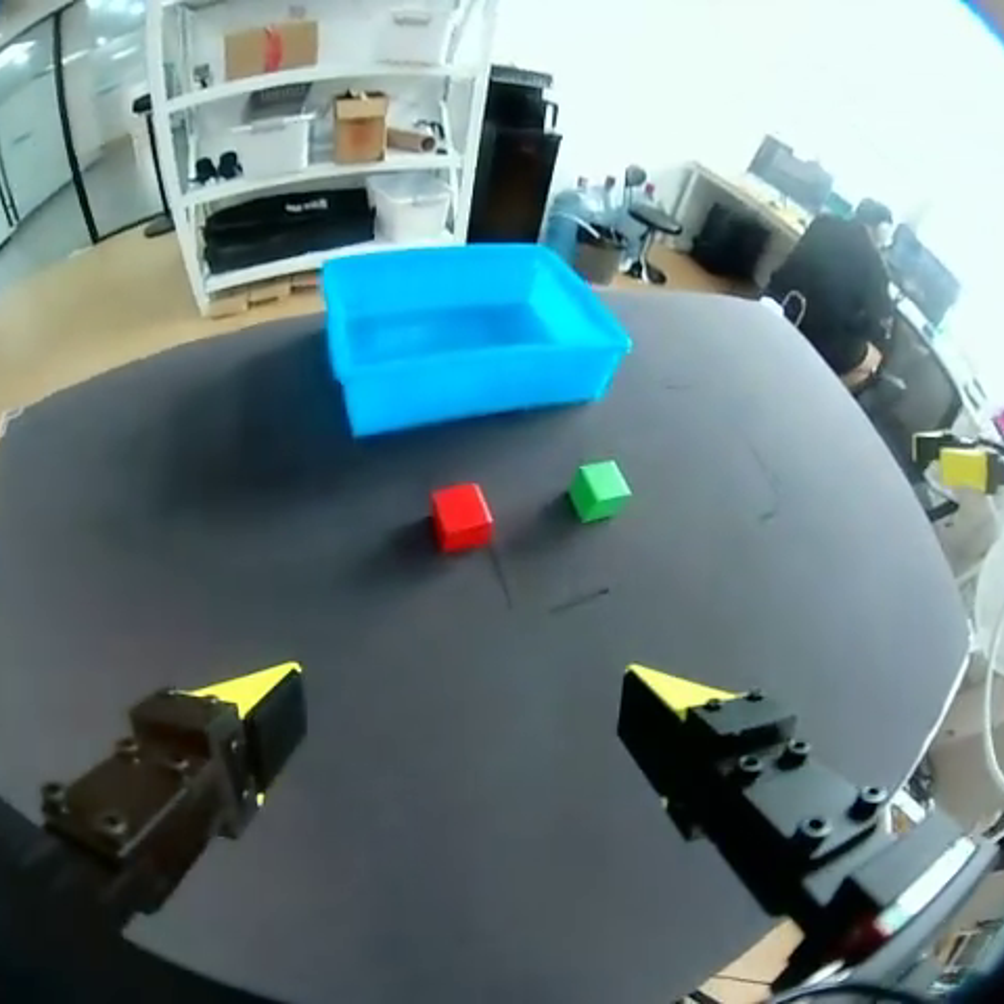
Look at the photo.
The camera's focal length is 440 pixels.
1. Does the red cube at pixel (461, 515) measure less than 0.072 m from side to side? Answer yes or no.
yes
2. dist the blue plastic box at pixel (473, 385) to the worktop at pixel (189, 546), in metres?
about 0.235 m
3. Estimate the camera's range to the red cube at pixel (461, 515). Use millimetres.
about 269 mm
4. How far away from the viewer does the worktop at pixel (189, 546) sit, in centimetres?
about 26.6 cm
